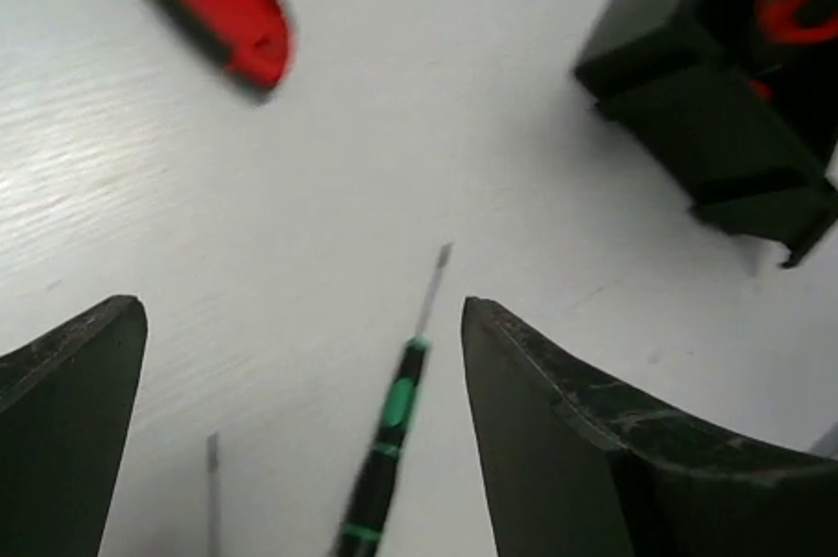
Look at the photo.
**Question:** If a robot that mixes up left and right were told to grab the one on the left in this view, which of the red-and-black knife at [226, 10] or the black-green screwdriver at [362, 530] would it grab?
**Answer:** The black-green screwdriver.

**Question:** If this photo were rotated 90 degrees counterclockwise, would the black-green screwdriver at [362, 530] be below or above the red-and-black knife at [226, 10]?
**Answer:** Above.

